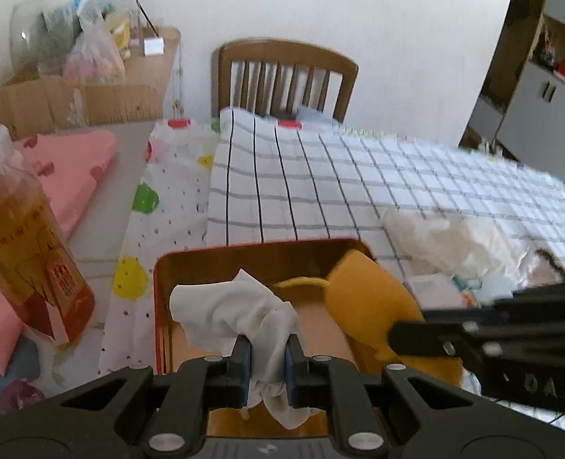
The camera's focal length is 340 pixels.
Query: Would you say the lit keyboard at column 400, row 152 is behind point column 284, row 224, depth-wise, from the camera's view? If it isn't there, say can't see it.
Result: can't see it
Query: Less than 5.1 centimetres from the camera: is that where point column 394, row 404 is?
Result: no
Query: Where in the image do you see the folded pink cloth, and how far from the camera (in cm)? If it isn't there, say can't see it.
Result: column 62, row 177, 37.2 centimetres
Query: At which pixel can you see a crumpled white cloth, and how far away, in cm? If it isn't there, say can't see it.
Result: column 234, row 313, 15.4 centimetres
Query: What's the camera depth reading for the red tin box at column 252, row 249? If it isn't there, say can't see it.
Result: around 28.0 centimetres
